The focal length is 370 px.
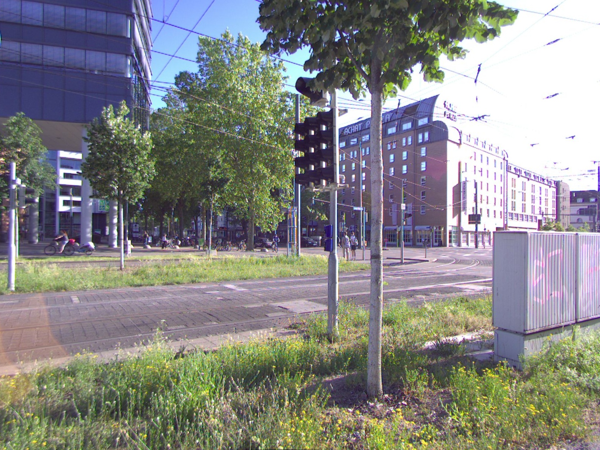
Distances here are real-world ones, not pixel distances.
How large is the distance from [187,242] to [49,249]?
78.9 ft

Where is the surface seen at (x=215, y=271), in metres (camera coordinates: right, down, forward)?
(-3.37, 1.76, 14.48)

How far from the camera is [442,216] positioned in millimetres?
69940

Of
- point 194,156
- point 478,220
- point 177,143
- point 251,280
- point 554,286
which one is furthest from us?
point 478,220

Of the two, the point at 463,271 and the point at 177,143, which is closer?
the point at 463,271

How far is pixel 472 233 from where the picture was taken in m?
78.6

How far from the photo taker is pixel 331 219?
231 inches

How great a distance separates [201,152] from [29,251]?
47.3ft

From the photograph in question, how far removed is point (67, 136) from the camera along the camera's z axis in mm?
33689

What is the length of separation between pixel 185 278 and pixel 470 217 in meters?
67.7

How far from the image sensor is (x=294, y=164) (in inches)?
239

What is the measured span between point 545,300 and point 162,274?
1149 cm

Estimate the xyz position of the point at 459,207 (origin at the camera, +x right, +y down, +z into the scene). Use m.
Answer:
(31.07, -3.34, 73.52)

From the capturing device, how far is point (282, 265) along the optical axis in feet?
57.8

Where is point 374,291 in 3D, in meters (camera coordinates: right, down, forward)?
(2.11, 1.81, 10.59)

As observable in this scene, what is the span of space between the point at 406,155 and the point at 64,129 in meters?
62.1

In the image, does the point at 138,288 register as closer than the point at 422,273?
Yes

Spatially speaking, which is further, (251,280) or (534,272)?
(251,280)

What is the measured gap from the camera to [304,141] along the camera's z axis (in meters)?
5.97

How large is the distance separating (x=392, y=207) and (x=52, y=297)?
69674 millimetres

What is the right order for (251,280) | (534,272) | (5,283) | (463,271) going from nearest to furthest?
(534,272)
(5,283)
(251,280)
(463,271)

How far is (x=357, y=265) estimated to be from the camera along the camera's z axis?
1849cm

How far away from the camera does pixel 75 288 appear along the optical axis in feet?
33.1
